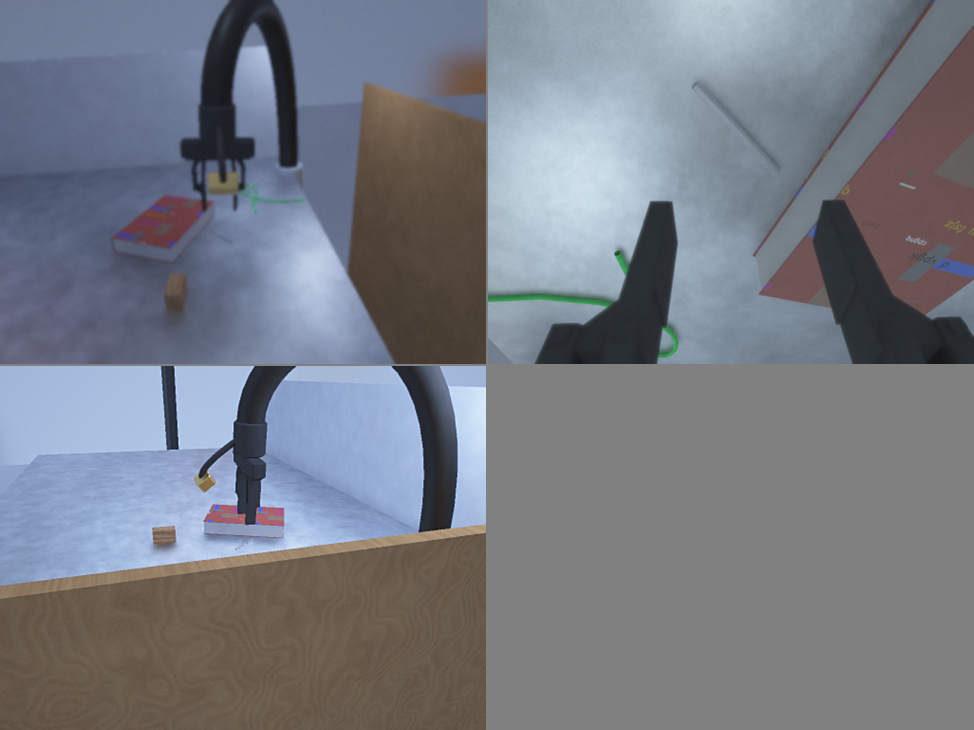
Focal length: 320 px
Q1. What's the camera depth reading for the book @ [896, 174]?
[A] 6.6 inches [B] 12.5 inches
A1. A

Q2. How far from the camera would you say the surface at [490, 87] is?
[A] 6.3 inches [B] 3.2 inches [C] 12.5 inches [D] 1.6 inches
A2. A

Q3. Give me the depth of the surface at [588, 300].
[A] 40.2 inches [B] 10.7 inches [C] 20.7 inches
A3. B

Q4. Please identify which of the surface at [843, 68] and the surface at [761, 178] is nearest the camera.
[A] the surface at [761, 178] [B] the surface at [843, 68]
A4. B

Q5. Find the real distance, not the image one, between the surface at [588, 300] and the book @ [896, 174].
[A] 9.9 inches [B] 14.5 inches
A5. A

